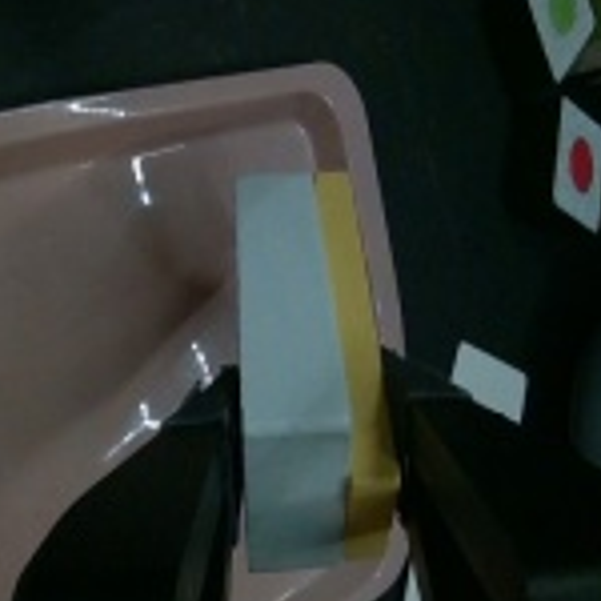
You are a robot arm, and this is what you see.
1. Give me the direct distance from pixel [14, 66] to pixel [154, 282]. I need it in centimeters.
~6.2 cm
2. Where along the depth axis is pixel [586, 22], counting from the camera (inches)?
It's 11.2 in away.
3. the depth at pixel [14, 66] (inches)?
6.8 in.
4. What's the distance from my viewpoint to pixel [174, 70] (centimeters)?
20.0 cm or so.
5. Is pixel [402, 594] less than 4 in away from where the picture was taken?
no
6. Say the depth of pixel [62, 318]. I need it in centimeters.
The depth is 18.4 cm.
